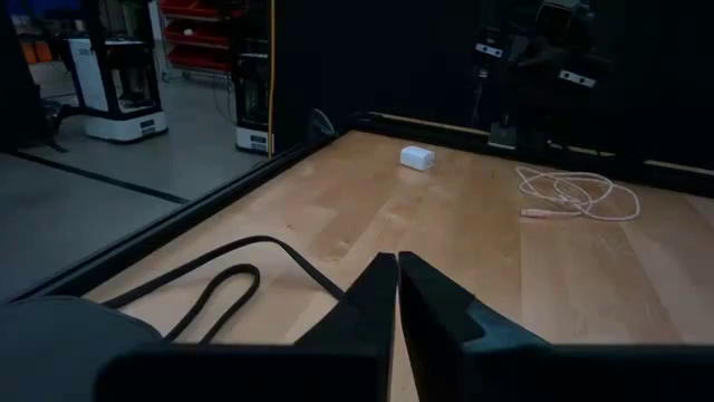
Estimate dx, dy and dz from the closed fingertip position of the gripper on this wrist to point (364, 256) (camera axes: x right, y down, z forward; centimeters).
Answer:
(-0.5, 3.7, 28.6)

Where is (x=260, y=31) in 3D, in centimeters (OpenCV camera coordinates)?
(-68.2, -118.8, 247.5)

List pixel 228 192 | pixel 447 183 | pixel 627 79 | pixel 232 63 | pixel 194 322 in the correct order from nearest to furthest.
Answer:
1. pixel 194 322
2. pixel 228 192
3. pixel 447 183
4. pixel 627 79
5. pixel 232 63

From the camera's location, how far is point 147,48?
2954 millimetres

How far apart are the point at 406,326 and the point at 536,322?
11.31 inches

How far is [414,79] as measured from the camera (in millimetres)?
1253

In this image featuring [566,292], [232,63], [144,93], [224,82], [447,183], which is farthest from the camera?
[224,82]

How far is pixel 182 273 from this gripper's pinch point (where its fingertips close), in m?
0.290

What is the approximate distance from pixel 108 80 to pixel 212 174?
120.6 centimetres

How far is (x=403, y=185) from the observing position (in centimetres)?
56.2

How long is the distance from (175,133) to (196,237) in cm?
332.4

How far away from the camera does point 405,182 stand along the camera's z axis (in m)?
0.571

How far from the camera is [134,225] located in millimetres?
1995

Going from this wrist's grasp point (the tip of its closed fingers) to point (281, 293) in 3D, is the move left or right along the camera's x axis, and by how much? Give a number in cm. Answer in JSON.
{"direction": "left", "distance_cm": 8.2}

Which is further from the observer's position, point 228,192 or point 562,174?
point 562,174

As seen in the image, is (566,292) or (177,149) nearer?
(566,292)

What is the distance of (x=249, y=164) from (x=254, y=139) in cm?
30.5

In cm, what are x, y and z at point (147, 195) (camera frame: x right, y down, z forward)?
(-134.1, -5.4, 227.4)

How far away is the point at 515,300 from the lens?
0.351m

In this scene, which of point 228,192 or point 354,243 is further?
point 228,192

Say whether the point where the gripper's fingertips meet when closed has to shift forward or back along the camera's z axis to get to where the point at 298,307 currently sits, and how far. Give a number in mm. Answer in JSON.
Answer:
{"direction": "forward", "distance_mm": 209}

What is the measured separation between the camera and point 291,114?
1.560m

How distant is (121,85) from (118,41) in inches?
14.36

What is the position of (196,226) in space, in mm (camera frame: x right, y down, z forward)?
(-192, 25, 425)

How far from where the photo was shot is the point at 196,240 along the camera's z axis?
0.399m

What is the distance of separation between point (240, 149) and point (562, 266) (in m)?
2.976

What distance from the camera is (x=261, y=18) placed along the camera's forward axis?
243.1 centimetres
